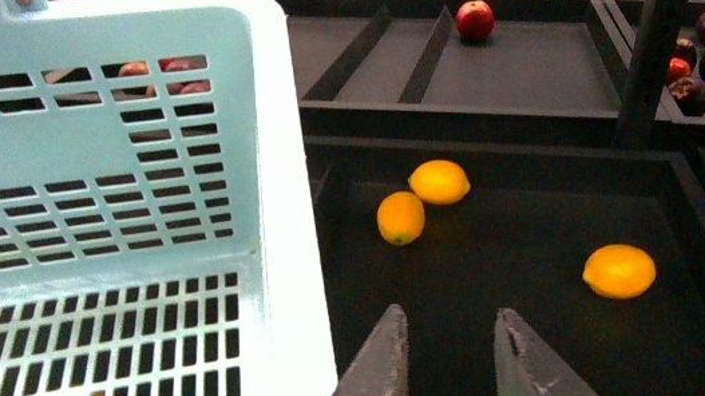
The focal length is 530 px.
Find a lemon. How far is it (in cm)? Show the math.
Position in the image: (618, 270)
Edge pixels: (582, 272), (656, 272)
Span in pixels = 656 - 582 = 74 px
Actual span: about 8.8 cm
Distance = focal length * actual span / span in pixels = 530 * 8.8 / 74 = 63.0 cm
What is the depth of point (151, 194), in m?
0.336
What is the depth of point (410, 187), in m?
0.868
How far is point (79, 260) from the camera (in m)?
0.360
